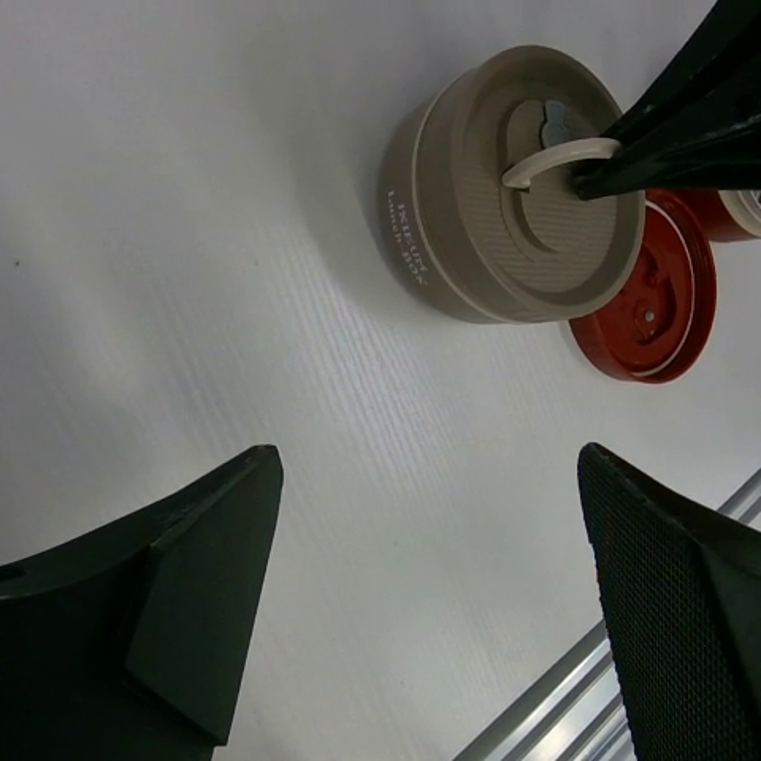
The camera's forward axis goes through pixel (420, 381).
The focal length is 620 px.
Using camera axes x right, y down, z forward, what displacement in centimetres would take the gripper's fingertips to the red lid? [14.1, -4.9, 23.3]
